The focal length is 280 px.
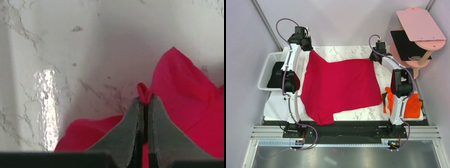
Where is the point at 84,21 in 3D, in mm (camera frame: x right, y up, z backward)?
(-28, 66, -298)

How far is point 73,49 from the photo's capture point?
30.2 cm

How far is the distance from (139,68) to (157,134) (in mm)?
225

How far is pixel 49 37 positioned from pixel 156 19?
0.116 metres

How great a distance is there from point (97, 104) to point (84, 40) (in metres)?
0.072

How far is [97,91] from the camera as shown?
0.314 m

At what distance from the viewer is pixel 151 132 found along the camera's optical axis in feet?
0.315

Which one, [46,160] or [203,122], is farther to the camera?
[203,122]

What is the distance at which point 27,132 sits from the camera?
12.46 inches

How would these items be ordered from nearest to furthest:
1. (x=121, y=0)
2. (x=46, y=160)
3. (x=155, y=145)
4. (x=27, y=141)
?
(x=46, y=160) < (x=155, y=145) < (x=121, y=0) < (x=27, y=141)

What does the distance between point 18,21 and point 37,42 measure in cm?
2.7

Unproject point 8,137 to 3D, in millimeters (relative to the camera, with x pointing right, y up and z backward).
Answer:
(-109, -56, -316)

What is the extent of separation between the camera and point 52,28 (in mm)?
296

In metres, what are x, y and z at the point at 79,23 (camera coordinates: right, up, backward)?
(-0.034, 0.064, -0.298)

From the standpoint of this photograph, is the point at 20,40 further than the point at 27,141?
No

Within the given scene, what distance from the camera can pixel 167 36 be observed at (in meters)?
0.309

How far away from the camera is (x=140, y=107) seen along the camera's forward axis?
0.121m

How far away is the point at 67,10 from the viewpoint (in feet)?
0.964

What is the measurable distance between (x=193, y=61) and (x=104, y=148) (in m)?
0.257

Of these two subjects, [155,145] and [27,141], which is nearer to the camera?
[155,145]

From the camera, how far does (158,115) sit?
10.9 cm

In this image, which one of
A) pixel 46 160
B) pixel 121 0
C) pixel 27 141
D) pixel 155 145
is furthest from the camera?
pixel 27 141
